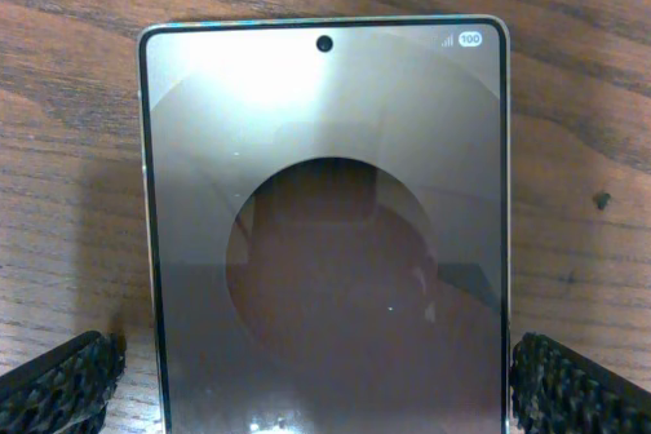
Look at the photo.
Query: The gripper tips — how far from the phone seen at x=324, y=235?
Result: Approximately 2.9 cm.
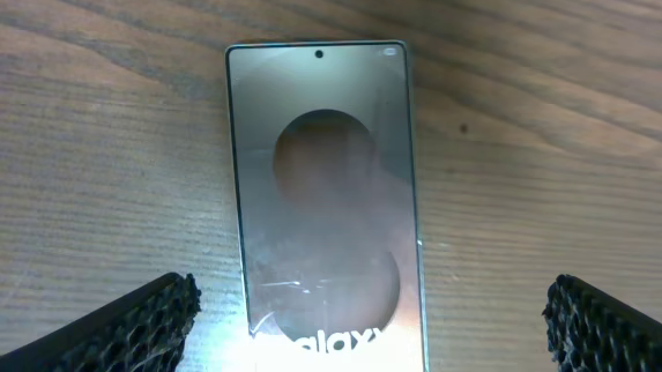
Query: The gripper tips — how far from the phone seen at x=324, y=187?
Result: Approximately 7.1 cm.
